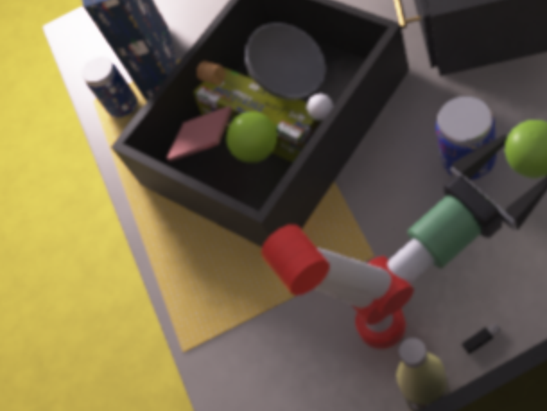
Input: how far away is the tile at (199, 133) from the camera in this shot
(in m)
Output: 1.31m.
Input: What distance separates the surface at (60, 162) from the camera? (in m)
Output: 2.46m.
Input: Give the depth of the box at (121, 4) relative to the camera. (in m)
Output: 1.25m.
Input: How far away does the jar at (465, 131) sit from the point where this was shot? (in m)
Output: 1.17m.
Input: The surface at (156, 40) further away than the surface at (391, 340)? Yes or no?
Output: Yes.
Input: The surface at (130, 137) — depth? (in m)
Output: 1.32m.
Input: Compute the depth of the surface at (393, 228) in camera coordinates. (in m)
Output: 1.25m.
Input: So how far is the tile at (199, 133) from the jar at (465, 131)? (in m)
Output: 0.42m.
